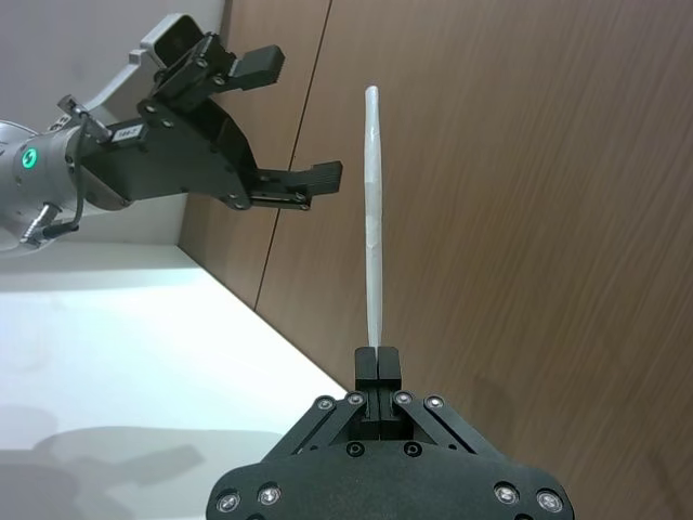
Quick one: depth of the spot at pixel (343, 216), in meters? Digits only. 0.652
how far away is the spot at pixel (533, 250) from the camera in this shot
In meters, please. Digits only. 0.454
Q: distance between the spot at pixel (659, 64) and the spot at pixel (172, 499), in meters? Digits only. 0.592
How far into the scene is the spot at pixel (270, 501), counting from the camera, in meters? Digits only. 0.089
